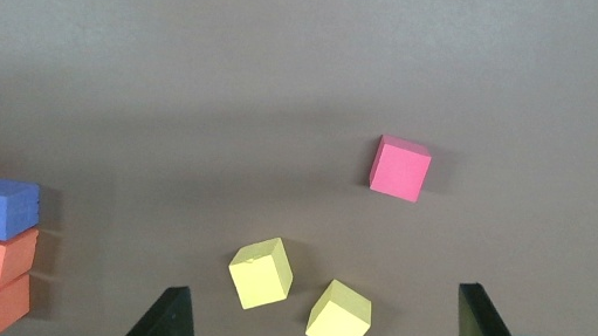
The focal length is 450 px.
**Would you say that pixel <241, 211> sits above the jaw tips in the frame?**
Yes.

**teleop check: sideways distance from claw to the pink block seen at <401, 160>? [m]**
0.069 m right.

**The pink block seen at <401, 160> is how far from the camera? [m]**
0.541 m.

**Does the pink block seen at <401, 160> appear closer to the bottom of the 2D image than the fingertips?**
No.

